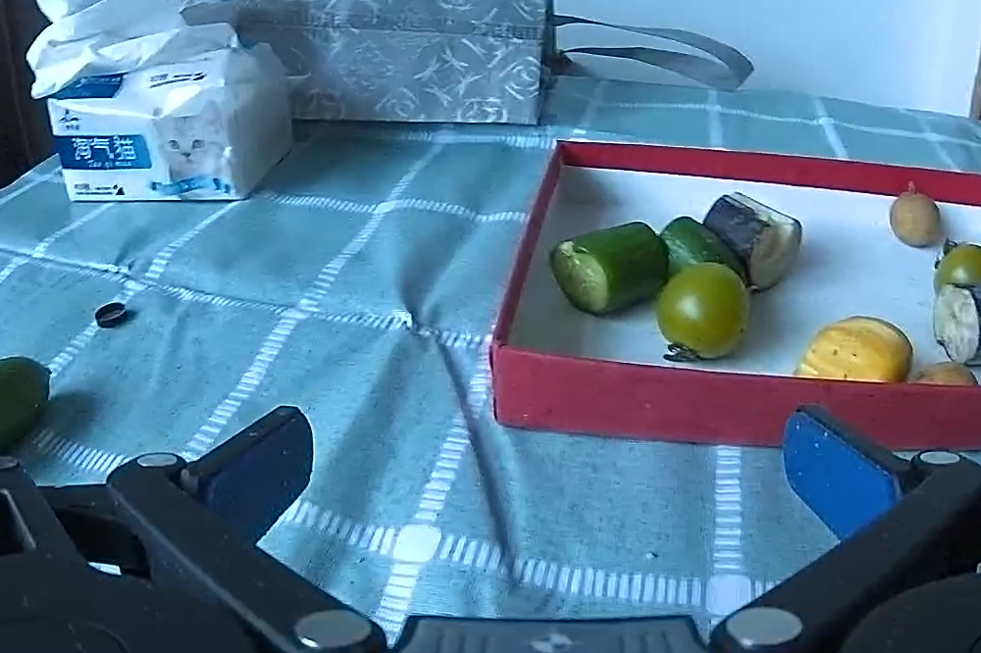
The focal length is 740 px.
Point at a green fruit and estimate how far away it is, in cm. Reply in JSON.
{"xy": [702, 308], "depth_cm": 26.3}
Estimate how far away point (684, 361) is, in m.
0.275
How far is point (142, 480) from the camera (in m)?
0.083
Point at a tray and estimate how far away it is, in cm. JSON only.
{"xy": [566, 370], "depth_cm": 22.5}
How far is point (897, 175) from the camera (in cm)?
38.2
